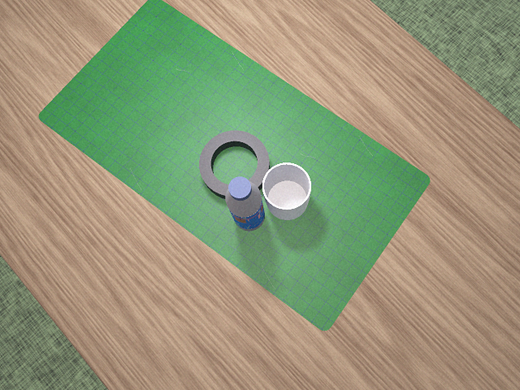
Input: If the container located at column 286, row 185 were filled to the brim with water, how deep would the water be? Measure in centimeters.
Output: 7 centimetres.
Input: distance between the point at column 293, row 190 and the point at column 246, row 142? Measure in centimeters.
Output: 11 centimetres.
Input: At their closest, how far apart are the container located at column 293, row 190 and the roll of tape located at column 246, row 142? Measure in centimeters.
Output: 1 centimetre.
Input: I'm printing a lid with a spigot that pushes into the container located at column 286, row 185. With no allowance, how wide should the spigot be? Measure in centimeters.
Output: 7 centimetres.
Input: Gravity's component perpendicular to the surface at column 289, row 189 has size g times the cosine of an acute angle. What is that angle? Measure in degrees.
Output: 0°.
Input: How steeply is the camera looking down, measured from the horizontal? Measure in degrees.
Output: 73°.
